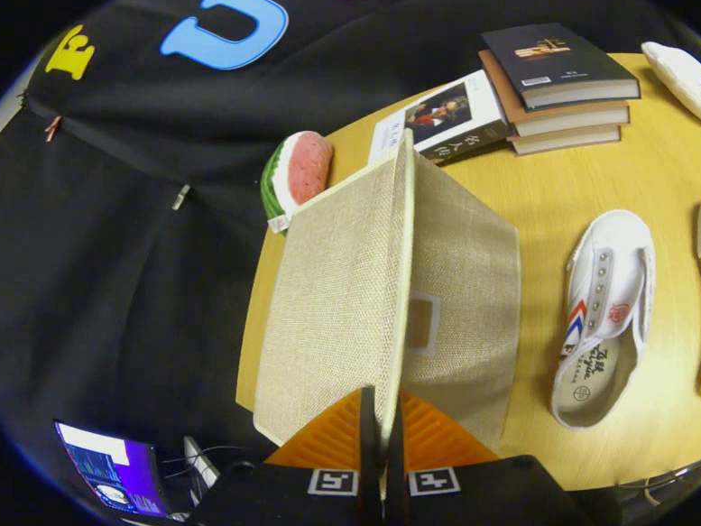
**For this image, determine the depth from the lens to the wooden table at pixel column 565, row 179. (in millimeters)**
approx. 297 mm

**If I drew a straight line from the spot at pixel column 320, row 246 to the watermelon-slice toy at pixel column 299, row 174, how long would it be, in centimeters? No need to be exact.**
approx. 39 cm

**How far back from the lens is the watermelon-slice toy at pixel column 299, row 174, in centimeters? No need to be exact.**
approx. 56 cm

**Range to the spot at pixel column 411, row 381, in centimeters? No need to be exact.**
approx. 14 cm

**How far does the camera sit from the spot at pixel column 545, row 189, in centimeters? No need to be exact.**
approx. 32 cm

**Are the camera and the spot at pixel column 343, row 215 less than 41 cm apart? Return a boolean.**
true

